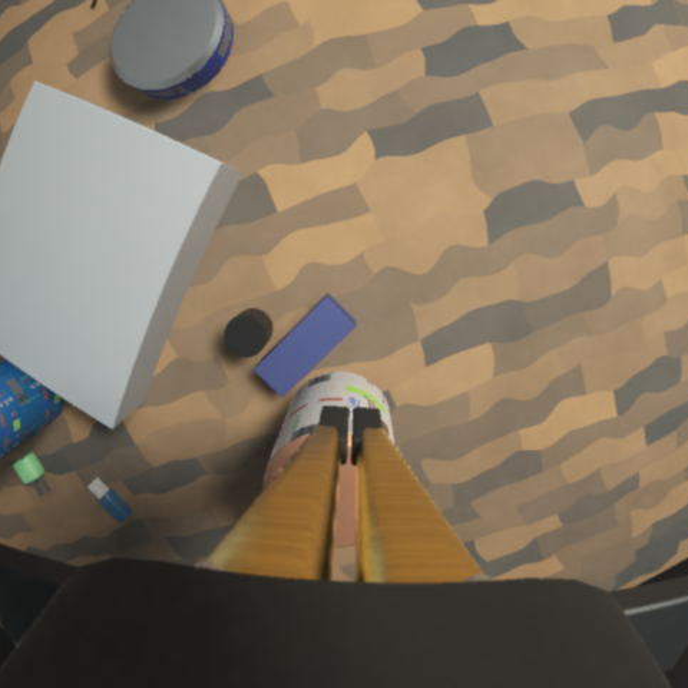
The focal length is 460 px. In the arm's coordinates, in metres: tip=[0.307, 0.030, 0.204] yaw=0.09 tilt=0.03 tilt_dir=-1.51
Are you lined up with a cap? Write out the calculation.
Cap: at (248, 333)
Going straight down, the gripper lands at: (355, 320)
Offset right in the image ≈ -0.069 m
Offset up in the image ≈ -0.007 m
Image right, in the arm's axes = (cos(yaw), sin(yaw)) = (cos(0.09), sin(0.09)) = (0.996, 0.090)
Image up, in the arm's axes = (-sin(yaw), cos(yaw)) = (-0.090, 0.996)
Move = offset right × image right + offset up × image up = -0.069 × (0.996, 0.090) + (-0.007) × (-0.090, 0.996) = (-0.068, -0.013) m
Target = tip + move = (0.307, 0.030) + (-0.068, -0.013) = (0.239, 0.017) m
Length of the move = √((-0.068)² + (-0.013)²) = 0.069 m
Lined up (within 0.02 m)? 0.069 ≥ 0.02, so no
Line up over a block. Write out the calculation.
Block: at (306, 344)
Going straight down, the gripper lands at: (355, 320)
Offset right in the image ≈ -0.031 m
Offset up in the image ≈ -0.014 m
Image right, in the arm's axes = (cos(yaw), sin(yaw)) = (cos(0.09), sin(0.09)) = (0.996, 0.090)
Image up, in the arm's axes = (-sin(yaw), cos(yaw)) = (-0.090, 0.996)
Move = offset right × image right + offset up × image up = -0.031 × (0.996, 0.090) + (-0.014) × (-0.090, 0.996) = (-0.030, -0.017) m
Target = tip + move = (0.307, 0.030) + (-0.030, -0.017) = (0.277, 0.013) m
Length of the move = √((-0.030)² + (-0.017)²) = 0.034 m
Lined up before the move (within 0.02 m)? 0.034 ≥ 0.02, so no
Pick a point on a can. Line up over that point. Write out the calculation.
Can: at (171, 45)
Going straight down, the gripper lands at: (355, 320)
Offset right in the image ≈ -0.131 m
Offset up in the image ≈ 0.185 m
Image right, in the arm's axes = (cos(yaw), sin(yaw)) = (cos(0.09), sin(0.09)) = (0.996, 0.090)
Image up, in the arm's axes = (-sin(yaw), cos(yaw)) = (-0.090, 0.996)
Move = offset right × image right + offset up × image up = -0.131 × (0.996, 0.090) + 0.185 × (-0.090, 0.996) = (-0.147, 0.172) m
Target = tip + move = (0.307, 0.030) + (-0.147, 0.172) = (0.160, 0.202) m
Length of the move = √((-0.147)² + 0.172²) = 0.226 m
Lined up before the move (within 0.02 m)? 0.226 ≥ 0.02, so no
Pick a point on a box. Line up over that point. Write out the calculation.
Box: at (91, 250)
Going straight down, the gripper lands at: (355, 320)
Offset right in the image ≈ -0.169 m
Offset up in the image ≈ 0.048 m
Image right, in the arm's axes = (cos(yaw), sin(yaw)) = (cos(0.09), sin(0.09)) = (0.996, 0.090)
Image up, in the arm's axes = (-sin(yaw), cos(yaw)) = (-0.090, 0.996)
Move = offset right × image right + offset up × image up = -0.169 × (0.996, 0.090) + 0.048 × (-0.090, 0.996) = (-0.173, 0.033) m
Target = tip + move = (0.307, 0.030) + (-0.173, 0.033) = (0.134, 0.063) m
Length of the move = √((-0.173)² + 0.033²) = 0.176 m
Lined up before the move (within 0.02 m)? 0.176 ≥ 0.02, so no
